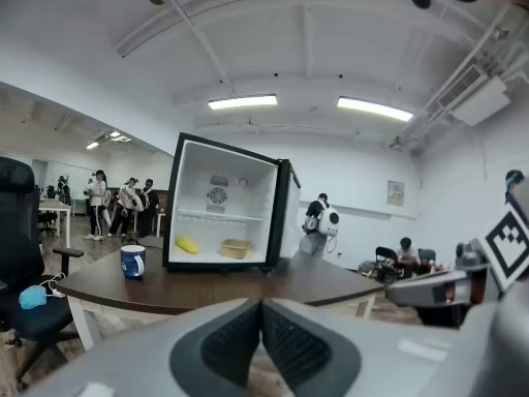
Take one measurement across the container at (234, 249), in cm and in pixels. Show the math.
True size ~ 11.3 cm
Opposite edges: (220, 247), (248, 250)
Apparent size = sqrt((248 - 220)**2 + (250 - 247)**2) = 28 px
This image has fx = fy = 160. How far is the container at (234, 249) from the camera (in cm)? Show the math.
Distance = focal length * true size / apparent size = 160 * 11.3 / 28 = 64.6 cm
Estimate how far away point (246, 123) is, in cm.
361.0
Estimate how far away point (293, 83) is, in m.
2.223
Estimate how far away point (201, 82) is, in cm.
234.2
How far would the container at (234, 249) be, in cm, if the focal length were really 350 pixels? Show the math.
Distance = focal length * true size / apparent size = 350 * 11.3 / 28 = 141.3 cm
